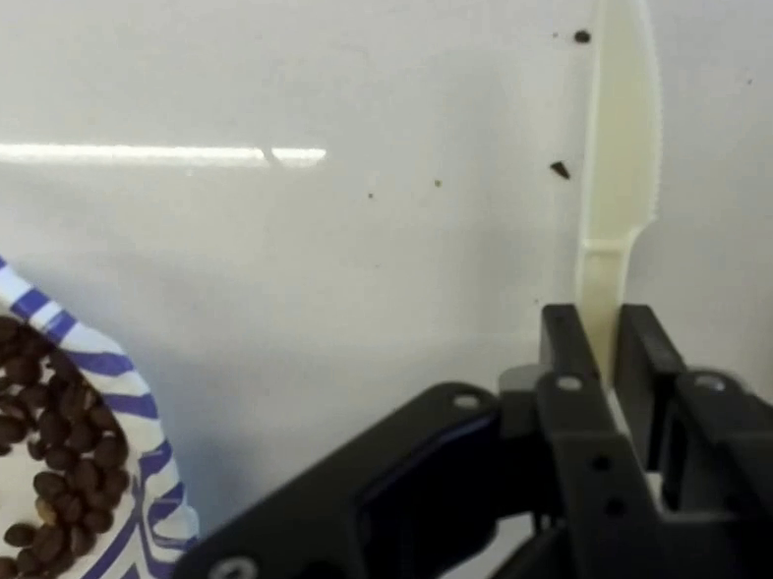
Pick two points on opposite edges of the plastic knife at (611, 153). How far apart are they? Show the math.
Physical size ≈ 1.7 cm
Endpoints: (585, 151), (661, 157)
Size in the image = √((661 - 585)² + (157 - 151)²) = 76 px
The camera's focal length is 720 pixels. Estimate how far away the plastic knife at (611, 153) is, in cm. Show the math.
Depth = focal length × physical size / size in the image = 720 × 1.7 / 76 = 16.1 cm
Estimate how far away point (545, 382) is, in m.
0.128
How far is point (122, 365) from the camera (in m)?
0.162
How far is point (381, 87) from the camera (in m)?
0.185
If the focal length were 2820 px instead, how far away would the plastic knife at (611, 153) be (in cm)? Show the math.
Depth = focal length × physical size / size in the image = 2820 × 1.7 / 76 = 63.1 cm
